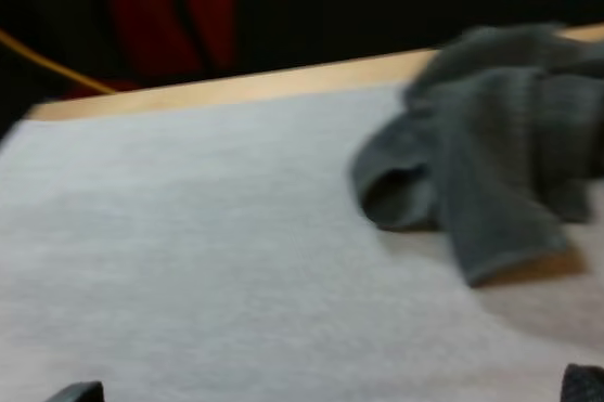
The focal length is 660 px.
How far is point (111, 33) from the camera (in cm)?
142.5
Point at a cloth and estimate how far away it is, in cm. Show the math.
Pixel: (516, 116)
Edges: (430, 63), (589, 203)
Apparent span = sqrt((589 - 430)^2 + (203 - 63)^2) = 212 px
True span: about 17.3 cm
Distance = focal length * true span / apparent span = 660 * 17.3 / 212 = 53.9 cm
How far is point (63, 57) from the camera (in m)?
1.35
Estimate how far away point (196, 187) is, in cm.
71.8
